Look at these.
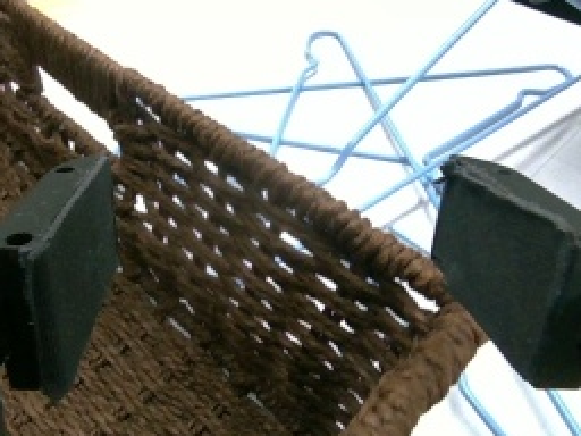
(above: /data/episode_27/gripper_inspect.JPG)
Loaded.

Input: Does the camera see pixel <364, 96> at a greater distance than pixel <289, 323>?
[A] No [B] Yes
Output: [B]
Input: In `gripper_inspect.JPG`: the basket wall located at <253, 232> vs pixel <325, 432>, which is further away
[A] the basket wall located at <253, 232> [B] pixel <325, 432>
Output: [B]
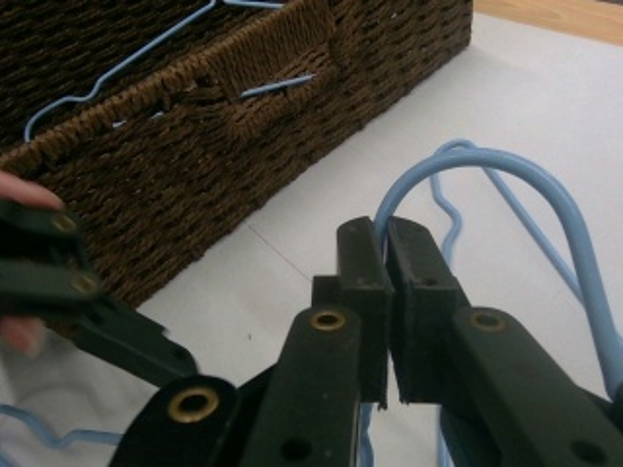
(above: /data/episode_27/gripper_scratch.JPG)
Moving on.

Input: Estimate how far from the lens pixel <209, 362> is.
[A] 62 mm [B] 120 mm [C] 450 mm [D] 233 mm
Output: [D]
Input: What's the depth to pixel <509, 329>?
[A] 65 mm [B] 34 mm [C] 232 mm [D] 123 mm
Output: [A]
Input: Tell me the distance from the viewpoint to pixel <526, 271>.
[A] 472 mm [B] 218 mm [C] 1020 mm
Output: [B]
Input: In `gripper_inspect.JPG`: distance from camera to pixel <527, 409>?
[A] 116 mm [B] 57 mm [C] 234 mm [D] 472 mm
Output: [C]
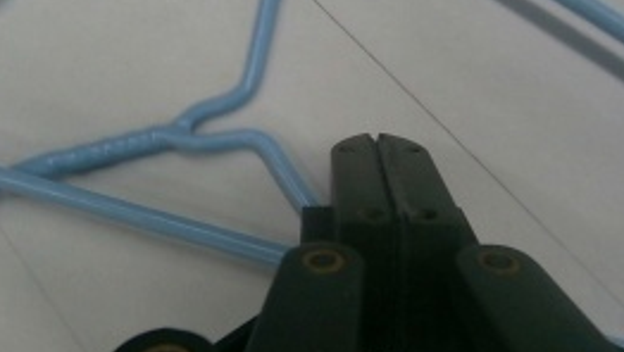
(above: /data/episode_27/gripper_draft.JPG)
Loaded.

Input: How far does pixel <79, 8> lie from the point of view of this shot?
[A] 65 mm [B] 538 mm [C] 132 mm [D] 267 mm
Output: [C]
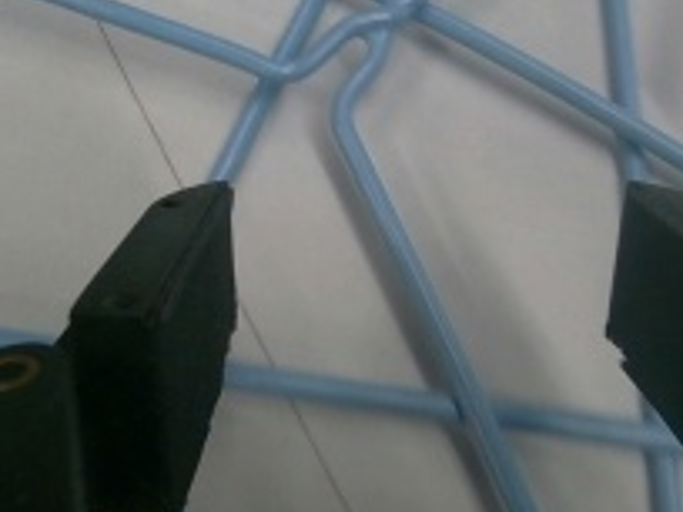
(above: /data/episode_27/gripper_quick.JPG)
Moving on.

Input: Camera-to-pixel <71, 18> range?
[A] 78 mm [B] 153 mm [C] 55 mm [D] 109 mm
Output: [B]
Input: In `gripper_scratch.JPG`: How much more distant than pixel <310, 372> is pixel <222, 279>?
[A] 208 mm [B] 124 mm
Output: [A]
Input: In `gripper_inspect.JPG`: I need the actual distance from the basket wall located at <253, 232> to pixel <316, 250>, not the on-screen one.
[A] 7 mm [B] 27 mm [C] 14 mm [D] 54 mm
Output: [B]
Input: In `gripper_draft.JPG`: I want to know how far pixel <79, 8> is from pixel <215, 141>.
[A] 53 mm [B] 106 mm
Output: [A]
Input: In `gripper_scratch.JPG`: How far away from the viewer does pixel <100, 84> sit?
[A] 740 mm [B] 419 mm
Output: [B]
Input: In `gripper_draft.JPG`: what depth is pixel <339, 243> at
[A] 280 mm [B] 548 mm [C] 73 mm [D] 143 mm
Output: [C]
